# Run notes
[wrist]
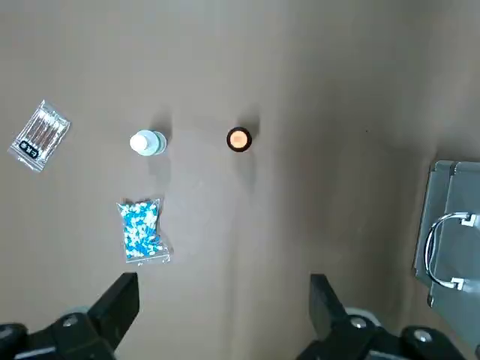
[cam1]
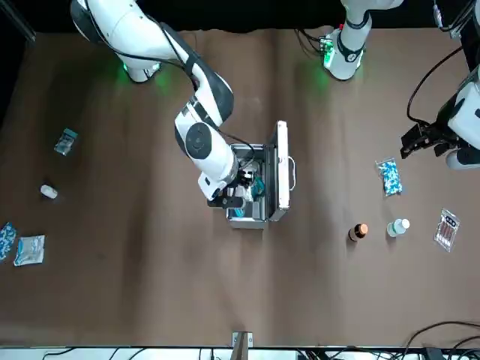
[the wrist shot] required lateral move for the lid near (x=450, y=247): Right.
